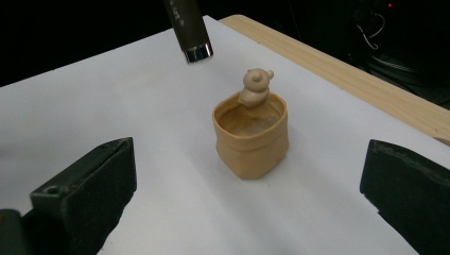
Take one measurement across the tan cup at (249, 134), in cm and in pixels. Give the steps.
True size ~ 7.4 cm
Edge pixels: (216, 136), (286, 133)
Size in pixels = sqrt((286 - 216)**2 + (136 - 133)**2) = 70 px
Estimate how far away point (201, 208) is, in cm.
24.8
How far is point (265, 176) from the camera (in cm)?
26.8
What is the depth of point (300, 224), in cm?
22.9
